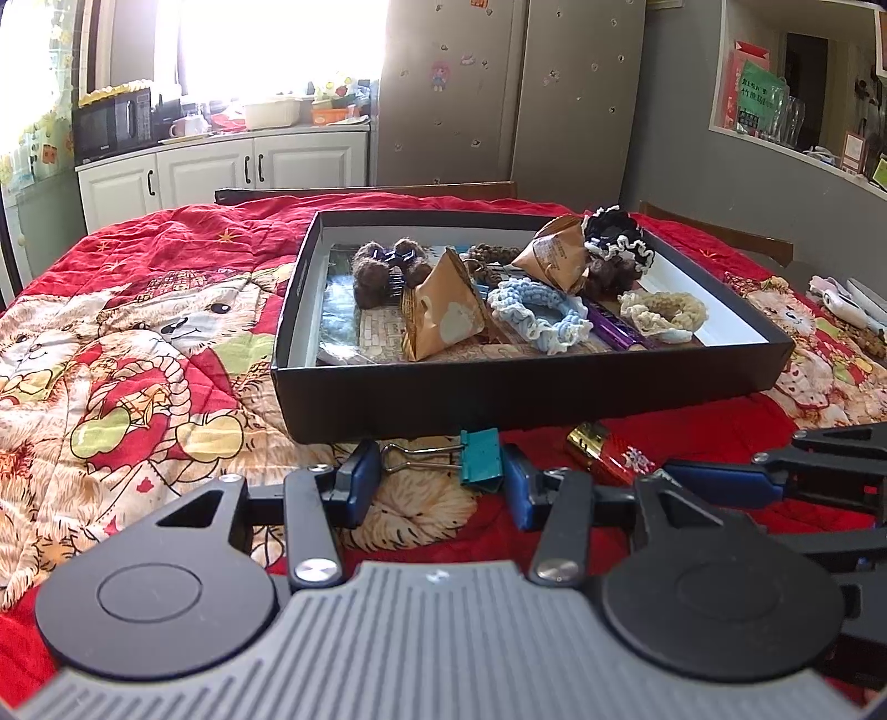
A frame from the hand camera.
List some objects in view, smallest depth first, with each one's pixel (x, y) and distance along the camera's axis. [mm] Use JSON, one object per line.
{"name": "black box", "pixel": [744, 353], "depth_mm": 194}
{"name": "brown triangular snack packet", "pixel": [446, 309], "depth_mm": 216}
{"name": "light blue scrunchie", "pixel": [508, 302], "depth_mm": 234}
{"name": "brown fluffy hair tie", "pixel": [377, 272], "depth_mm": 245}
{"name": "purple pen", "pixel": [614, 332], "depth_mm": 247}
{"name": "brown triangular snack packet", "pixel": [556, 257], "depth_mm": 255}
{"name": "cream scrunchie", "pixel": [666, 317], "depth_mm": 269}
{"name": "black scrunchie", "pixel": [611, 232], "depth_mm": 300}

